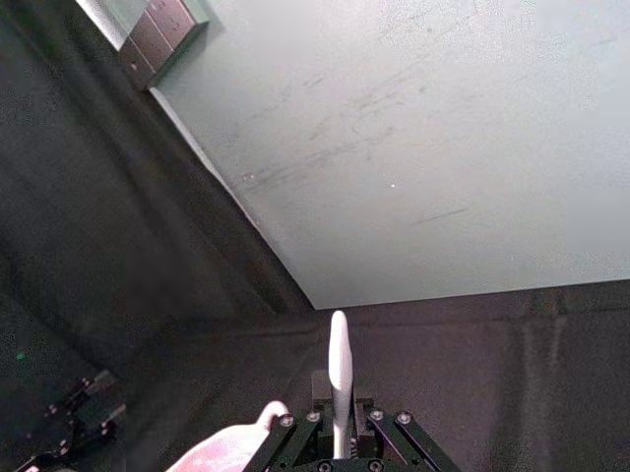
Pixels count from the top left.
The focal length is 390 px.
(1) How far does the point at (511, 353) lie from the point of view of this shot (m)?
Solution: 0.336
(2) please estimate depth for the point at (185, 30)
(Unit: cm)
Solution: 67.9
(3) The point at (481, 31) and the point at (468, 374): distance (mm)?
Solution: 450
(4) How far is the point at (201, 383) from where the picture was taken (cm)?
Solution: 58.7
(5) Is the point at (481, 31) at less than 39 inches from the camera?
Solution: yes
